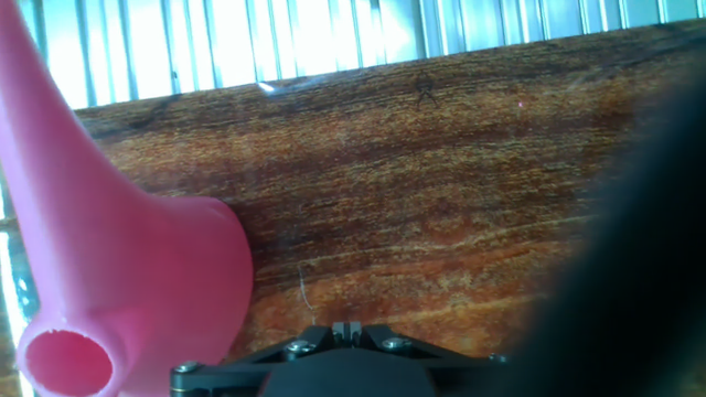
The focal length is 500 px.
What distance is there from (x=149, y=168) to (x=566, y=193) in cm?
40.1

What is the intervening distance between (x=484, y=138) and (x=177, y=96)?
29.8 centimetres

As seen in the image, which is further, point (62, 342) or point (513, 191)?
point (513, 191)

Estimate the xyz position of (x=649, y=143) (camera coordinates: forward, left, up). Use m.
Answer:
(0.489, -0.286, 0.049)

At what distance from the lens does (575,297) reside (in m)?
0.470

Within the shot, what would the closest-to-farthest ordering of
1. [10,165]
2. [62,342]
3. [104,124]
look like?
[10,165] → [62,342] → [104,124]

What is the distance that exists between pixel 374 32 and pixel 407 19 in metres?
0.035

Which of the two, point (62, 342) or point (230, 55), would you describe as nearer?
point (62, 342)

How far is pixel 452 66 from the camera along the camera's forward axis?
485mm

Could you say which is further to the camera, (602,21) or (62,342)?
(602,21)

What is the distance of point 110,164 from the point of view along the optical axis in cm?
24.3

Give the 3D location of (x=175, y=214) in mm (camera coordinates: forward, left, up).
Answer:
(327, 118, -13)

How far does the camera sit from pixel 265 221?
0.477 meters

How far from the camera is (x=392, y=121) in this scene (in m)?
0.482

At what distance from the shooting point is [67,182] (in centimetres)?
20.8

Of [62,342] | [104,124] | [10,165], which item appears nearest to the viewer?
[10,165]

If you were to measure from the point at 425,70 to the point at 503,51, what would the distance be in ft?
0.258

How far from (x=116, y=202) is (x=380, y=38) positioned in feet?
1.050

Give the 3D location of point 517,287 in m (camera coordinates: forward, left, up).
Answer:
(0.483, -0.156, -0.090)

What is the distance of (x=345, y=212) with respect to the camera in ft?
1.574

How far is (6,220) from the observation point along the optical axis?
469mm

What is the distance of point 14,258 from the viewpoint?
18.44 inches

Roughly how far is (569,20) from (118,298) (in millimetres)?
464
